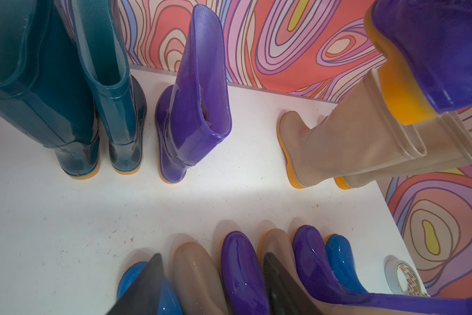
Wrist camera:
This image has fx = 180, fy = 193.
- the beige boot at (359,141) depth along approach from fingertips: 26.3 centimeters
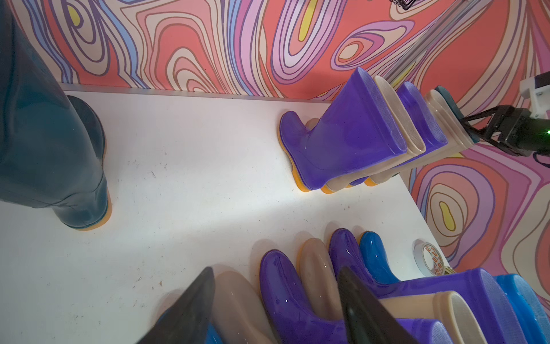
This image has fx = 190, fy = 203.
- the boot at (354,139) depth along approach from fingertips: 29.5 centimeters
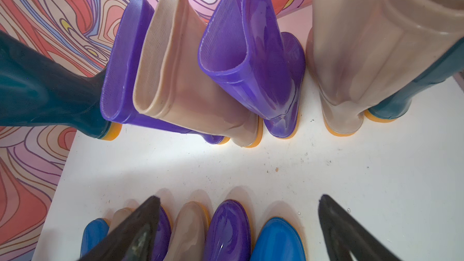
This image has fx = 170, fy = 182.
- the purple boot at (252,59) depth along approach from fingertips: 6.8 centimeters
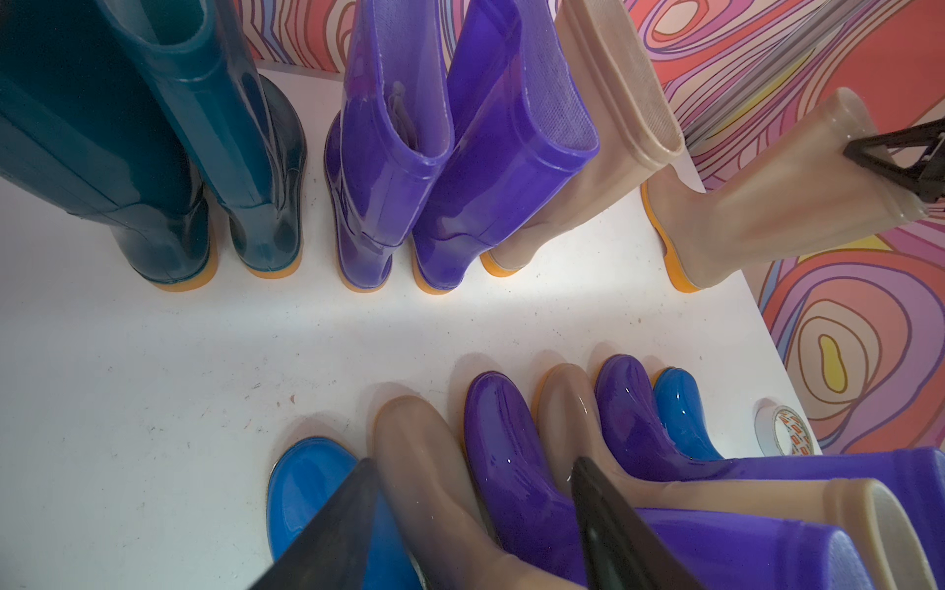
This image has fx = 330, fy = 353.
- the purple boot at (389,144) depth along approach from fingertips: 10.0 centimeters
